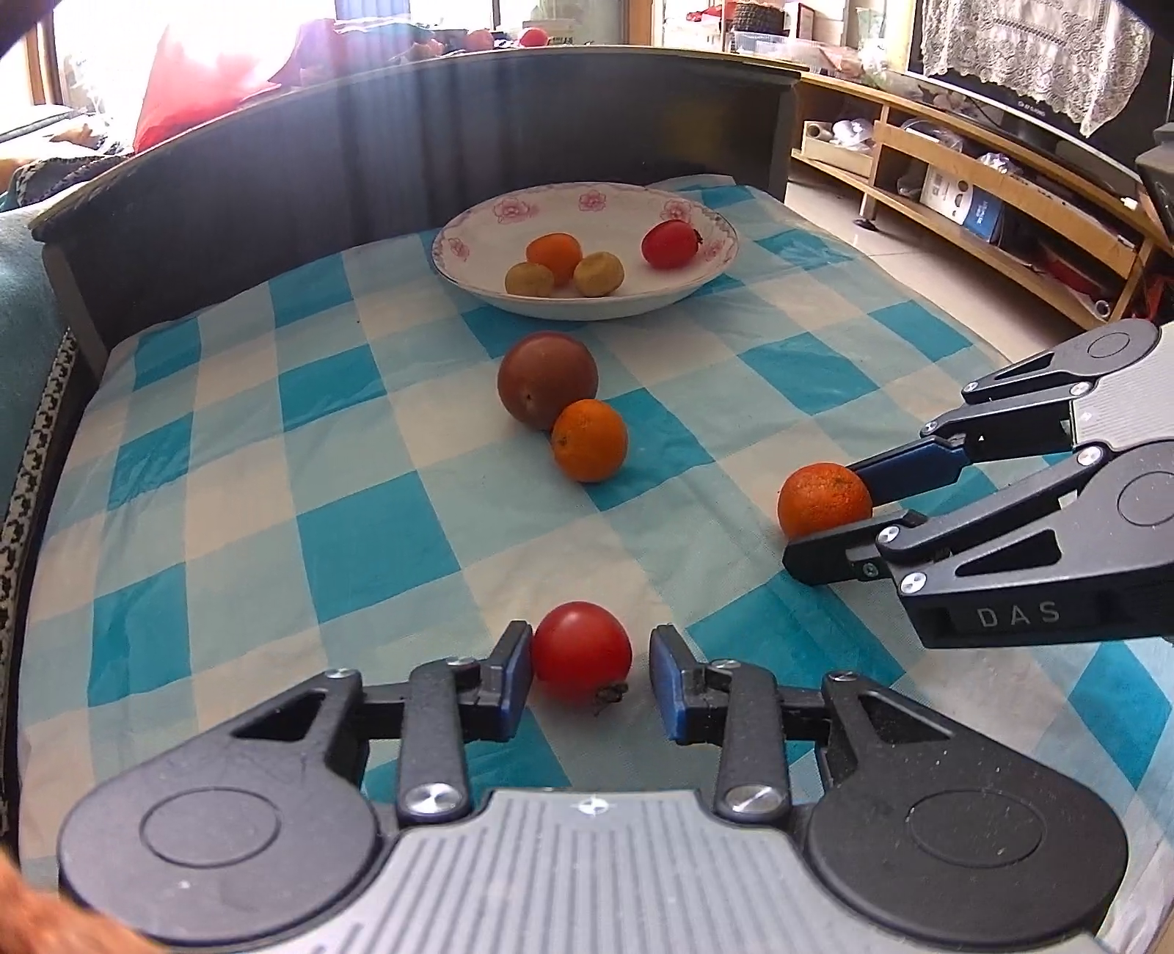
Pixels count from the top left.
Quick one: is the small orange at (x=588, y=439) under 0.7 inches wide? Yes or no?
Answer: no
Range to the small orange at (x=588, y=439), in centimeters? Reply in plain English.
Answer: Relative to the camera, the small orange at (x=588, y=439) sits at a depth of 19.9 centimeters.
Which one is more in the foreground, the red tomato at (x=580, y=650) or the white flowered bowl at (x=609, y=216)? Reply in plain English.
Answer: Looking at the red tomato at (x=580, y=650) and the white flowered bowl at (x=609, y=216), what sits nearer the lens is the red tomato.
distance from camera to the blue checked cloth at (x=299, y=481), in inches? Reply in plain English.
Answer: The blue checked cloth at (x=299, y=481) has a depth from the camera of 8.4 inches.
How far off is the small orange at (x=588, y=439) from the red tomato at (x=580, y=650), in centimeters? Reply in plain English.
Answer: The distance from the red tomato at (x=580, y=650) to the small orange at (x=588, y=439) is 8.8 centimeters.
